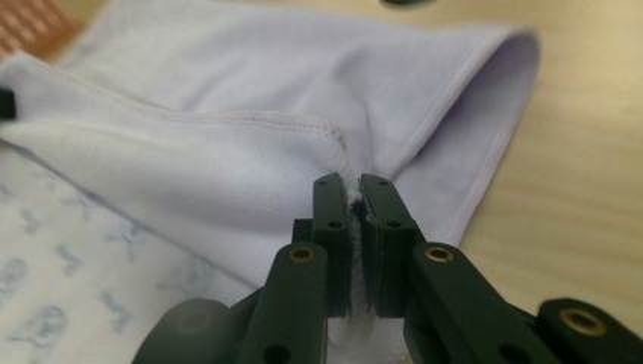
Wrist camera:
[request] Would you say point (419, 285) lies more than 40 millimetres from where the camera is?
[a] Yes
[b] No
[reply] a
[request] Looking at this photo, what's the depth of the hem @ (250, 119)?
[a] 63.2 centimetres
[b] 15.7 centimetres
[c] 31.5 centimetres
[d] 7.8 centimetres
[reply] b
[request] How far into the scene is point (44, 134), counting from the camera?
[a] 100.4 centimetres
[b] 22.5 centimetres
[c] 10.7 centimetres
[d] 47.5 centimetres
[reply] b
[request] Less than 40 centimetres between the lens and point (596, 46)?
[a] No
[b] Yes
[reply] b
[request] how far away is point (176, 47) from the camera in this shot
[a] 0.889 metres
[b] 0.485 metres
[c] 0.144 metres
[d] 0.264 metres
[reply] d
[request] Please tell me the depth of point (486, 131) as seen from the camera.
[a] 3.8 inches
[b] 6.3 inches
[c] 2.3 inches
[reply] b
